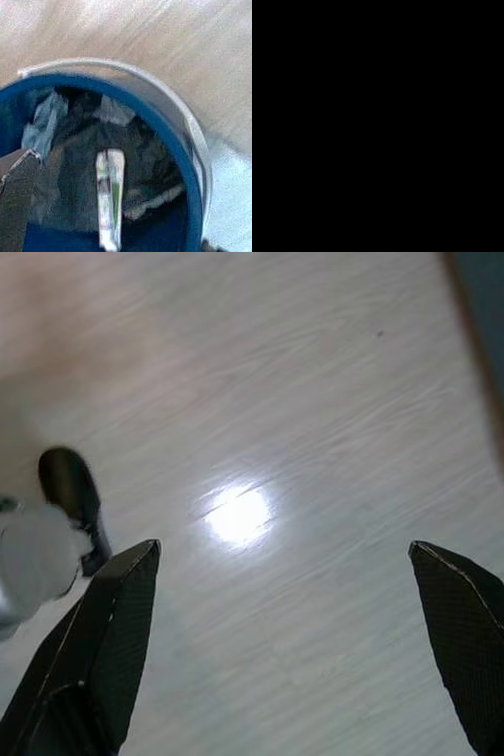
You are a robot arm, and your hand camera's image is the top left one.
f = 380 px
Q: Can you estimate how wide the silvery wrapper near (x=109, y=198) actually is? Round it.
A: 4 centimetres
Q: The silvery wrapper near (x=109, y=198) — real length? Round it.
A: 15 centimetres
